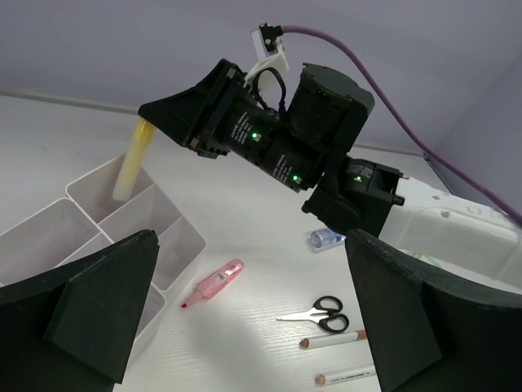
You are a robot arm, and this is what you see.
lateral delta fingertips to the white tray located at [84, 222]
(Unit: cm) 18.7 cm to the left
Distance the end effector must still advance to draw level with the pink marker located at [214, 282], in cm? approximately 11.5 cm
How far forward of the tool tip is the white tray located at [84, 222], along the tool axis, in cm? approximately 11.6 cm
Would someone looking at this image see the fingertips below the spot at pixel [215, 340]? no
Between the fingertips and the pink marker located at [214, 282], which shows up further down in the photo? the pink marker located at [214, 282]
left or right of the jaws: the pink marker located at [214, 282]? left
